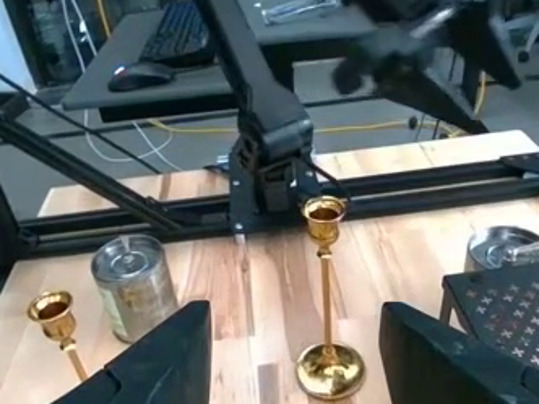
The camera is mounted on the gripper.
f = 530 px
Is the brass candlestick @ x=330, y=365 less than 990 millimetres from the gripper's fingertips?
yep
